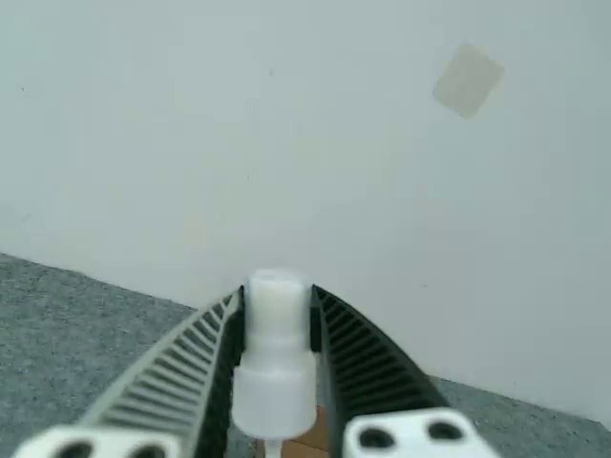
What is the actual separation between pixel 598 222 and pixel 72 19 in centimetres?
61.3

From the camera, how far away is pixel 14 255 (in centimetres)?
50.9

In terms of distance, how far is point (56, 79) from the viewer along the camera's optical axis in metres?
0.427

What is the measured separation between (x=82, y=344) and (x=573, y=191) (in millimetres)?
555

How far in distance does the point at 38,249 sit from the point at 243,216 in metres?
0.245

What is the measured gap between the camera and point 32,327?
0.405 m

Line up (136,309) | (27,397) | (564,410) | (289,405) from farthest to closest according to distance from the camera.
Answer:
(564,410) → (136,309) → (27,397) → (289,405)

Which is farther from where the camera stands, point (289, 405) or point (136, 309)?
point (136, 309)

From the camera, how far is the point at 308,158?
0.480 metres

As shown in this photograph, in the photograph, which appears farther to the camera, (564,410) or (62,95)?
(564,410)

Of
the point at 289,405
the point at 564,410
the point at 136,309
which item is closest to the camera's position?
the point at 289,405

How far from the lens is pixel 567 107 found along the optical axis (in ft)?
1.508

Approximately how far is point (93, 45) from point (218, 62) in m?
0.118

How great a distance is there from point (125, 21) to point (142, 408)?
42.1 centimetres

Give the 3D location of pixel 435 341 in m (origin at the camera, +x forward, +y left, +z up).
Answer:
(0.611, -0.186, -0.150)

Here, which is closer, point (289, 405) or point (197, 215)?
point (289, 405)

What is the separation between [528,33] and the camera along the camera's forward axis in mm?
427

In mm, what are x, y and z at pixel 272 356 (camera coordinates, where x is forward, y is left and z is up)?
(126, 9, -36)

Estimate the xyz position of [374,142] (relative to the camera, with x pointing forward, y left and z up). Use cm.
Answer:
(47.2, -7.7, 10.1)

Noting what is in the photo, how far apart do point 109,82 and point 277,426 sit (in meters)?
0.412

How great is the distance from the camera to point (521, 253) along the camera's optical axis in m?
0.544

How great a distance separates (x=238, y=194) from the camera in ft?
1.629

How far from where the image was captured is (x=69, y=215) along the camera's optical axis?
0.497m
